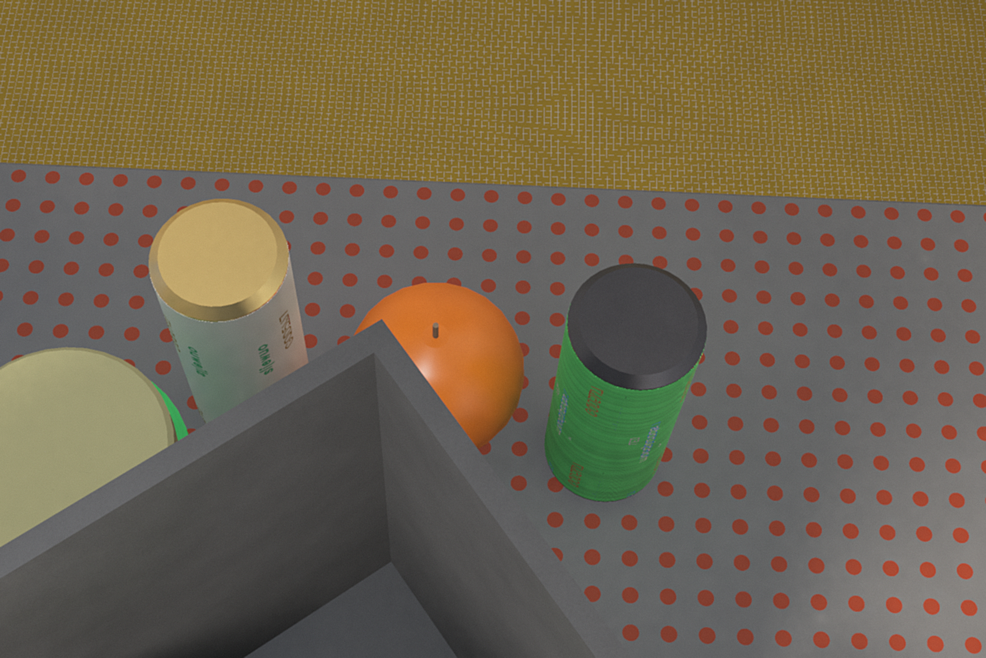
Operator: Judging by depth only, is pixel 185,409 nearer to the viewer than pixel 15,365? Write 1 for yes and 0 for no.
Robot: 0
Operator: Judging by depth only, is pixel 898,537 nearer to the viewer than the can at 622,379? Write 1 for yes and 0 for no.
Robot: 0
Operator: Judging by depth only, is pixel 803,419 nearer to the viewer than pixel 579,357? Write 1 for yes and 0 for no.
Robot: 0
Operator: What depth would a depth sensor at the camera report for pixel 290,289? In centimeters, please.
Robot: 58.4 cm
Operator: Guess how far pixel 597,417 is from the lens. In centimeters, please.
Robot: 58.6 cm
